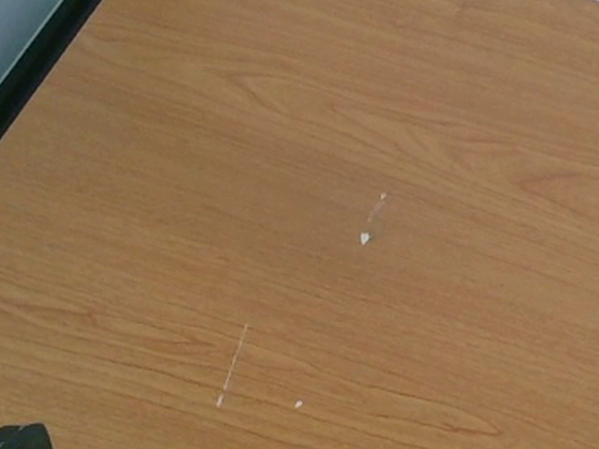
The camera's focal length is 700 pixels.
The distance from the camera to point (476, 347) is 39cm.
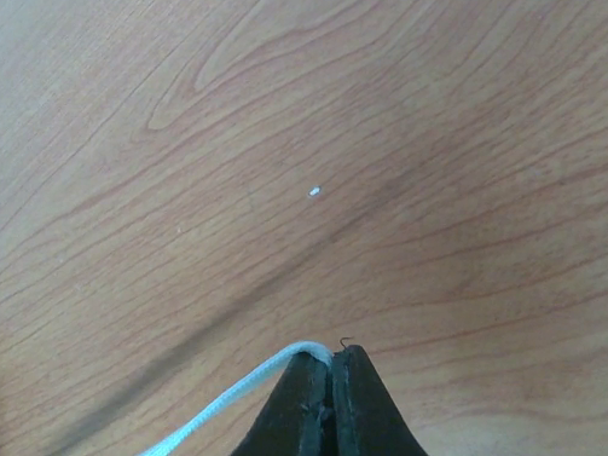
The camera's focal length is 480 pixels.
The distance from the camera to point (422, 253) is 14cm.
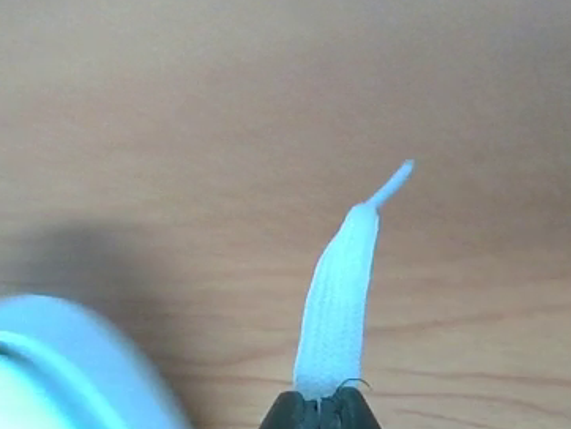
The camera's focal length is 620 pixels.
The distance from the camera to point (450, 212) is 17cm.
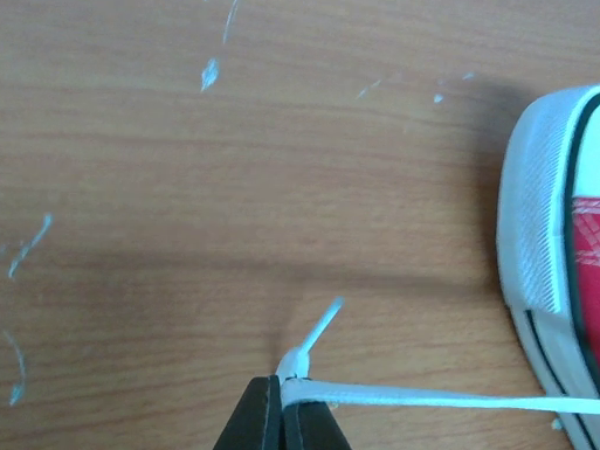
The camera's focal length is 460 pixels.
The distance from the camera to point (309, 180) is 17cm.
